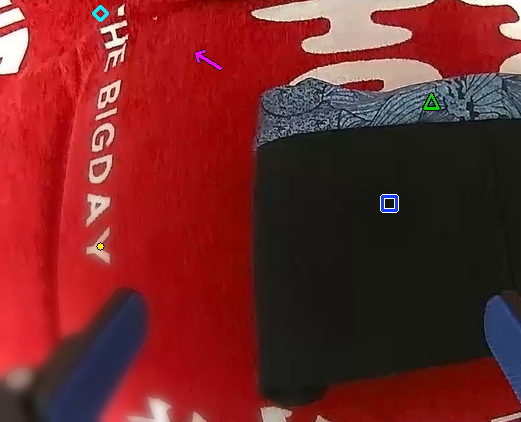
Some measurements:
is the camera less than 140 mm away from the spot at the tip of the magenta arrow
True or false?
false
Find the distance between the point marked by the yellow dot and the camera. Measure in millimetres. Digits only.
321
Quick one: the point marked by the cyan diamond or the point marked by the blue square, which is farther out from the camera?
point marked by the cyan diamond
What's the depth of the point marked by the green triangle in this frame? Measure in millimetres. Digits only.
219
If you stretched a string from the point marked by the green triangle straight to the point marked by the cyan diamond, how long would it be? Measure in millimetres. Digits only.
336
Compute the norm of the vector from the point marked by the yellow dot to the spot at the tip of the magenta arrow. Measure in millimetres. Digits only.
185
